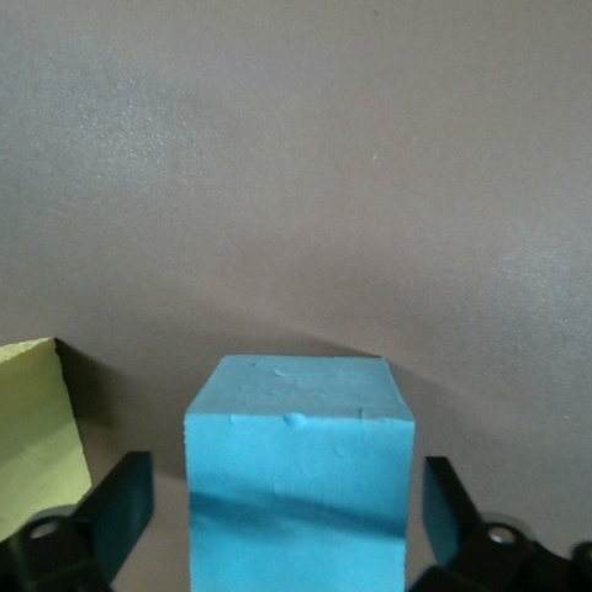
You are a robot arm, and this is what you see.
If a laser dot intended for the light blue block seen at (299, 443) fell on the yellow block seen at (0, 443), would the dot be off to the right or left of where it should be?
left
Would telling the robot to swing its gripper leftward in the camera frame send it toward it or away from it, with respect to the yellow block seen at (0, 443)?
toward it
